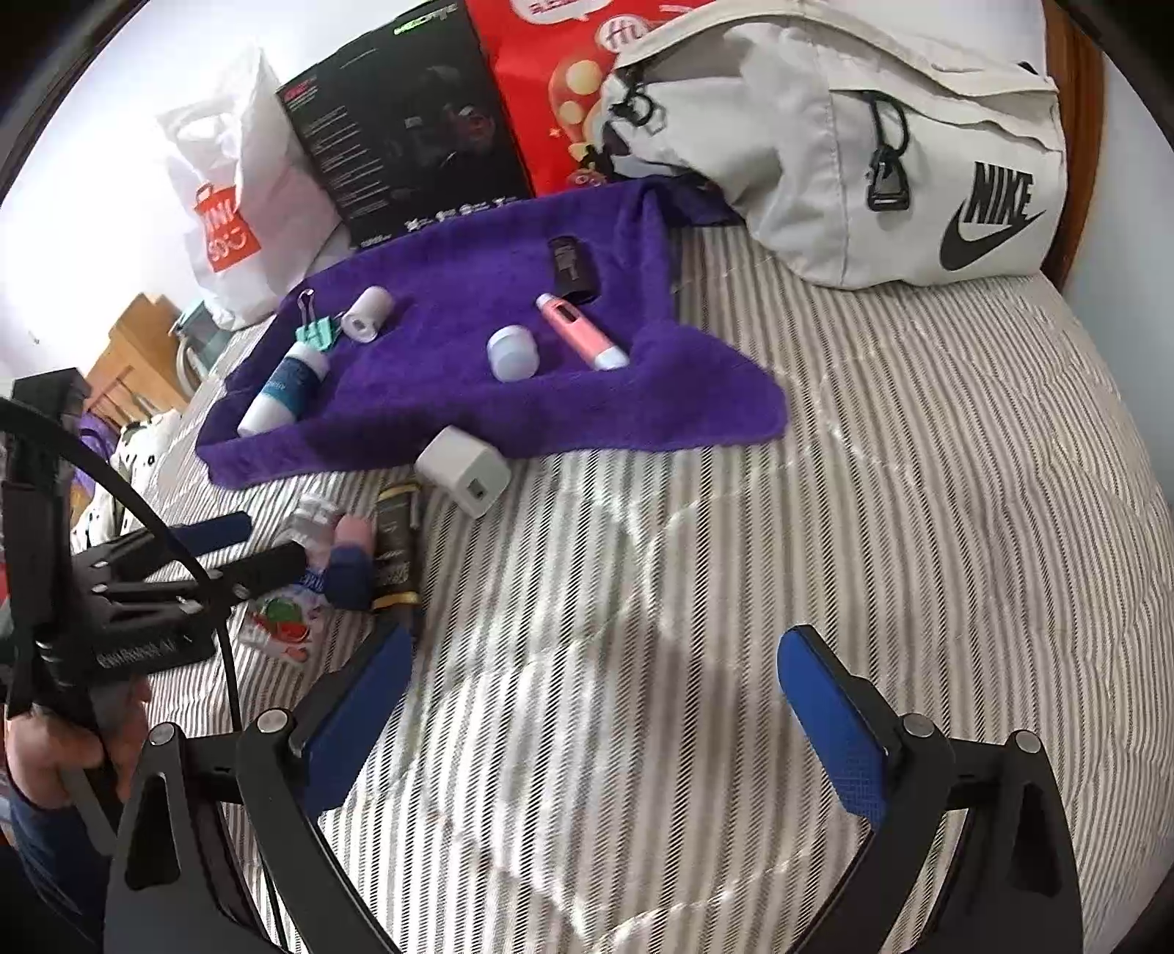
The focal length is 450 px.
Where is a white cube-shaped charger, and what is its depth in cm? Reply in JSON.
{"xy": [458, 461], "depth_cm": 17.7}
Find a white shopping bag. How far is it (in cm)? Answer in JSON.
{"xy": [242, 260], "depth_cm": 30.9}
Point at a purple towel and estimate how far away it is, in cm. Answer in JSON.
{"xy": [470, 276], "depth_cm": 29.6}
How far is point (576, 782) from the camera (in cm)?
13.0
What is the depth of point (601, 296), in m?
0.244
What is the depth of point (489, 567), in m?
0.179
